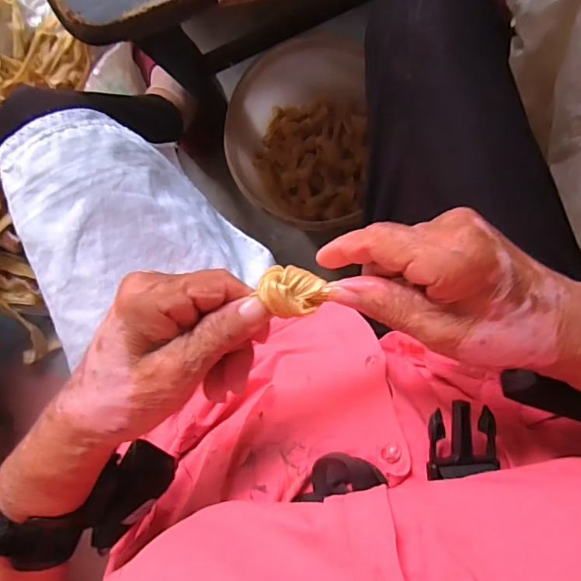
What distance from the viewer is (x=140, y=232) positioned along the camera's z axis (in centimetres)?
38.8

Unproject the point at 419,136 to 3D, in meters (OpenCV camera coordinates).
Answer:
(0.095, -0.114, 0.348)

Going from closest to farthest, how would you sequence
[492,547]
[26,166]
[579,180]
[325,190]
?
[492,547], [26,166], [579,180], [325,190]

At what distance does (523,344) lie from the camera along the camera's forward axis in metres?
0.206

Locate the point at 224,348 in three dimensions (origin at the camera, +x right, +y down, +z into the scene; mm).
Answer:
(-32, 28, 227)

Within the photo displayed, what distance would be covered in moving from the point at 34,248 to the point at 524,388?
1.197ft

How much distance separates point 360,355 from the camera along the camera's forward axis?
329mm

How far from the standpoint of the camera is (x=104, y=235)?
0.376m

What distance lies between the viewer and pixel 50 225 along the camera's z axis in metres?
0.368

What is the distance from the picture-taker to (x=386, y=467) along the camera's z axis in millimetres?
247

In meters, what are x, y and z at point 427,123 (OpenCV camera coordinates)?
(0.100, -0.123, 0.344)

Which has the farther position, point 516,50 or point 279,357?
point 516,50

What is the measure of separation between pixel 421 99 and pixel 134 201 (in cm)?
23.8

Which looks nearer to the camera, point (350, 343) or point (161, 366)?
point (161, 366)

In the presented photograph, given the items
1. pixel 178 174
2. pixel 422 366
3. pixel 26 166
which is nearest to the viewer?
pixel 422 366

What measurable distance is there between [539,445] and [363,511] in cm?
13.7

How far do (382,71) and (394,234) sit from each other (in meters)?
0.207

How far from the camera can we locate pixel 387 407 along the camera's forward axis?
0.266 meters

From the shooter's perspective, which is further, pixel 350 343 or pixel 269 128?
pixel 269 128

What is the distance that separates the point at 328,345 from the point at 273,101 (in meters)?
0.487

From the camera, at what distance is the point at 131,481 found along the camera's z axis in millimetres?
285

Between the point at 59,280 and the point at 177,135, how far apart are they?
0.388 meters

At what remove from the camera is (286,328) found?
1.376ft
